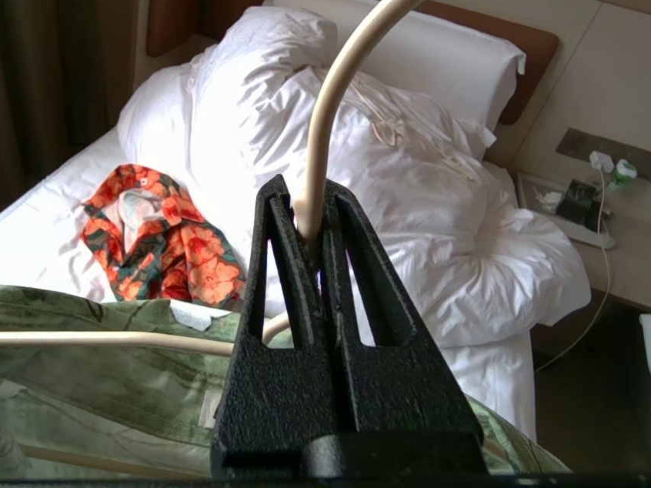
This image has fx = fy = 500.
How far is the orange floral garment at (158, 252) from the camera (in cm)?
100.0
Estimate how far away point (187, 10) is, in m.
1.548
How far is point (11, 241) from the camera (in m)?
1.033
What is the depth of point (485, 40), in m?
1.274
